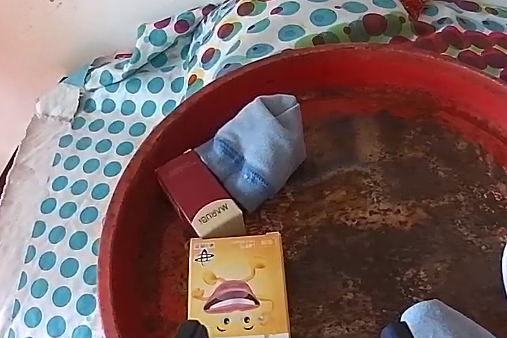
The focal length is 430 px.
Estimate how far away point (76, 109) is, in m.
0.550
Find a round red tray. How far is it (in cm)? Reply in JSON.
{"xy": [430, 158], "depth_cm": 29.6}
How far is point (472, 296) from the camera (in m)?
0.238
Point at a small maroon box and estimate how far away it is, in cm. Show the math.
Location: (212, 212)
Edge pixels: (182, 216), (221, 185)
Size in pixels = sqrt((221 - 182)^2 + (216 - 185)^2) = 50 px
Physical size: about 2.9 cm
Distance = focal length * physical size / size in pixels = 430 * 2.9 / 50 = 24.9 cm
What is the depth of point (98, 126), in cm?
53.9
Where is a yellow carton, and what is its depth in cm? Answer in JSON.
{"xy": [238, 298], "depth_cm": 21.1}
